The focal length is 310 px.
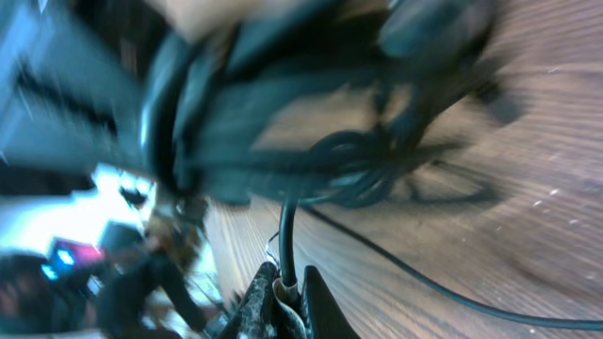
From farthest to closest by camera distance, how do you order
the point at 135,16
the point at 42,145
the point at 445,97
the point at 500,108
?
1. the point at 445,97
2. the point at 500,108
3. the point at 135,16
4. the point at 42,145

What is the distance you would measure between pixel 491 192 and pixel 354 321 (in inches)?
6.22

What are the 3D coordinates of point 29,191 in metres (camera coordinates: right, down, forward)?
(-0.104, 0.009, 0.117)

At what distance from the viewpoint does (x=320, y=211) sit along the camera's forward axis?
1.251 feet

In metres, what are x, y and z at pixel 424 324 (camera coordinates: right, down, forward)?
(0.090, 0.112, 0.217)

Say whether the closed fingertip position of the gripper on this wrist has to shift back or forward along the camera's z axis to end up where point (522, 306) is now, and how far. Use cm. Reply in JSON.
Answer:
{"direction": "forward", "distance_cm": 7.9}

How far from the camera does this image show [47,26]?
3.49 inches

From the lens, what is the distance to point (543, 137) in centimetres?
19.7

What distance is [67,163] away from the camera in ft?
0.305

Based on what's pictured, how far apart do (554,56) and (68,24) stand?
0.905 ft

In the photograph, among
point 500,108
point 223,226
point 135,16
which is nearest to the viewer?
point 135,16

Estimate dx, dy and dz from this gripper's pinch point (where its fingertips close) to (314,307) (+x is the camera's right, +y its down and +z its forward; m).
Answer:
(0.003, -0.005, -0.030)

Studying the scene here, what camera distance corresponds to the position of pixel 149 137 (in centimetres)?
9.4

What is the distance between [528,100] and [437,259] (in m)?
0.131

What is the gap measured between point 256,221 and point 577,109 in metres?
0.443

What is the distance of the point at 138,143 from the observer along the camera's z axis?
93 millimetres

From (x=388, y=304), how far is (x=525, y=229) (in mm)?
117

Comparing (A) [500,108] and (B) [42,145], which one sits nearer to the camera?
(B) [42,145]

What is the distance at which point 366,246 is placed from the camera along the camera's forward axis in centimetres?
29.3

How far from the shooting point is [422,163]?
0.273 m

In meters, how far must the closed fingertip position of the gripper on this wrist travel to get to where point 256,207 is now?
0.469

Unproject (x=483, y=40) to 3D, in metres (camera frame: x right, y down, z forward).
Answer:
(0.162, -0.111, 0.266)

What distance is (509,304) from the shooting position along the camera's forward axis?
17.9 cm

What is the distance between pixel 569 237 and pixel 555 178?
3.6 cm

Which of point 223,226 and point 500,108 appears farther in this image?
point 223,226

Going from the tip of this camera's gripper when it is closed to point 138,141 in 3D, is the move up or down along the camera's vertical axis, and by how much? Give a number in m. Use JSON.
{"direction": "up", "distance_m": 0.043}

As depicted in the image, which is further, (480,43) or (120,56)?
(480,43)
